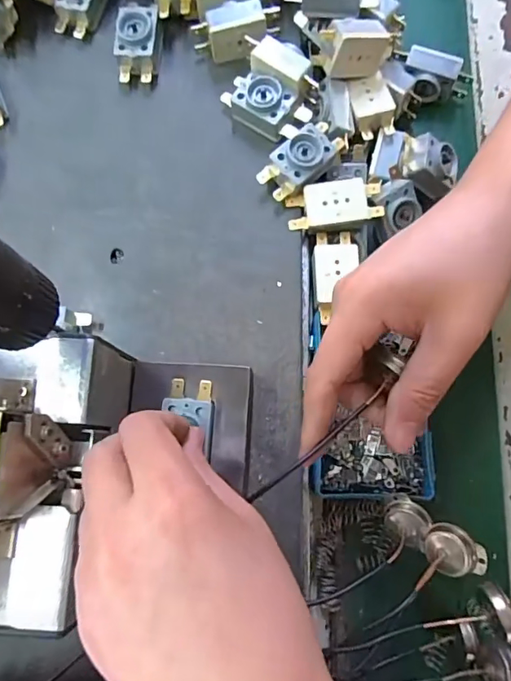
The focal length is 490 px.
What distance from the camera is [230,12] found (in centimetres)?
32.1

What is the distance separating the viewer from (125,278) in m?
0.314

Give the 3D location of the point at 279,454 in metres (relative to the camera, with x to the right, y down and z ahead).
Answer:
(0.014, 0.068, 0.287)

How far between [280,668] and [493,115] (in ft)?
1.236

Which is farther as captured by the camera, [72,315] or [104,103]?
[104,103]

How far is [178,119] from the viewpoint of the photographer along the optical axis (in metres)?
0.337

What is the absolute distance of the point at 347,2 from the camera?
310 millimetres

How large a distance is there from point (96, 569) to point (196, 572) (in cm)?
3.7

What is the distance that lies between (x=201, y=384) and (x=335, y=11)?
253mm

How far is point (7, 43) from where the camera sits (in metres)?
0.346

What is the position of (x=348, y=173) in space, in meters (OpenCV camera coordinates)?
(0.062, -0.111, 0.327)

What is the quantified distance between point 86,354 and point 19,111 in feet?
0.730

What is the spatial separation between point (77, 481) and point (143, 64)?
27.5cm

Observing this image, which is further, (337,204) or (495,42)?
(495,42)

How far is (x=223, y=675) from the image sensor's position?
0.153m

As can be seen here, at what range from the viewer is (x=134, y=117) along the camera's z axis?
1.101ft

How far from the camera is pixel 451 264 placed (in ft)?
0.680

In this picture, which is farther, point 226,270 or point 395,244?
point 226,270

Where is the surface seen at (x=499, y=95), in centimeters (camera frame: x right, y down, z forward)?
(17.9, -18.0, 36.2)

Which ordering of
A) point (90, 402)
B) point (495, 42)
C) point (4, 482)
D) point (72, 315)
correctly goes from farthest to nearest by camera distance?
point (495, 42)
point (72, 315)
point (90, 402)
point (4, 482)

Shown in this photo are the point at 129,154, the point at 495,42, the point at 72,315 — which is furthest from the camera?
the point at 495,42

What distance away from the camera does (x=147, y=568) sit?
160 millimetres

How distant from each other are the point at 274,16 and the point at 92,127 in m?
0.142
